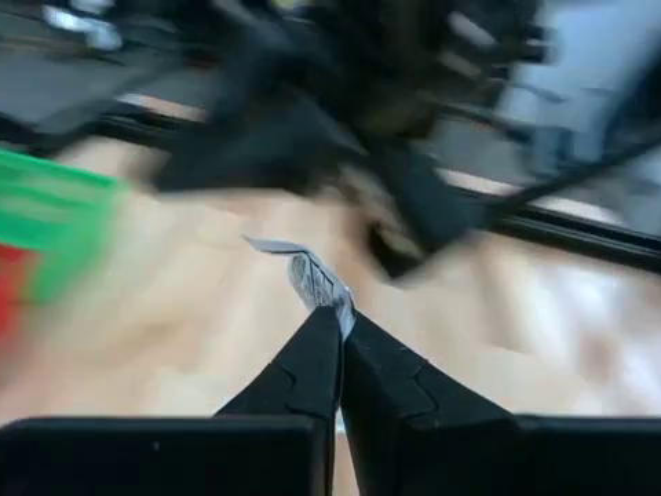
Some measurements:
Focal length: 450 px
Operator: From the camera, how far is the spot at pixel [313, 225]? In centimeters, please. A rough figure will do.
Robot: 48
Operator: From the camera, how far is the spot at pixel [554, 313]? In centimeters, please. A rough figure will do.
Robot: 44
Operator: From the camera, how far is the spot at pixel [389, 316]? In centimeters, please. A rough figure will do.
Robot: 38
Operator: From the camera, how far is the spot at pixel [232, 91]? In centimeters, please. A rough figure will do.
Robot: 18
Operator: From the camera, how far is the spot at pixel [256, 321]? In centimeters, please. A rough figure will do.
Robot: 33
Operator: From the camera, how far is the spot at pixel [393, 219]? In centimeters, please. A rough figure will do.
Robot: 18
